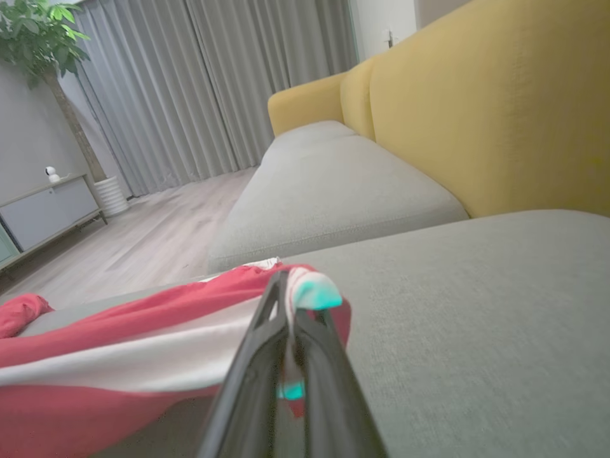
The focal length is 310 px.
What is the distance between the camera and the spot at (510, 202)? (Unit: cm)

The spot at (510, 202) sits about 55.3 centimetres away.

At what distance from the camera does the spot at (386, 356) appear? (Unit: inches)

It's about 9.5 inches away.

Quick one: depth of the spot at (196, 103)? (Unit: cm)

Roughly 356.1 centimetres from the viewpoint.

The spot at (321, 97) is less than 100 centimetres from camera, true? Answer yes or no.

No

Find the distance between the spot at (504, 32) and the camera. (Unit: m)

Somewhere near 0.488 metres.

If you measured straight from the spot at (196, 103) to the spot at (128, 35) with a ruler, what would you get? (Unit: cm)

approx 94.6 centimetres

